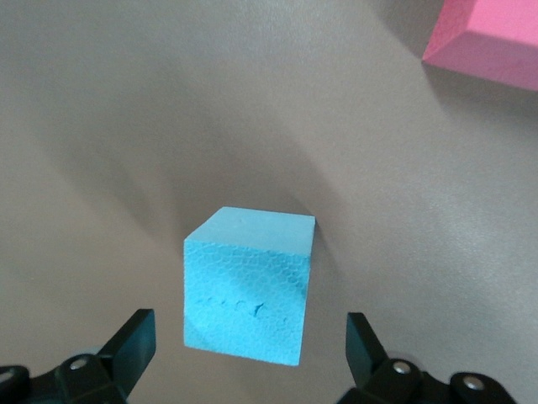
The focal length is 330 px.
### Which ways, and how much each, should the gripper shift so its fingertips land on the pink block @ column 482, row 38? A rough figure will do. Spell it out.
nine centimetres to the right; thirteen centimetres up; three centimetres back

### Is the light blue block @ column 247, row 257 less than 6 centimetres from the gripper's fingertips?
yes

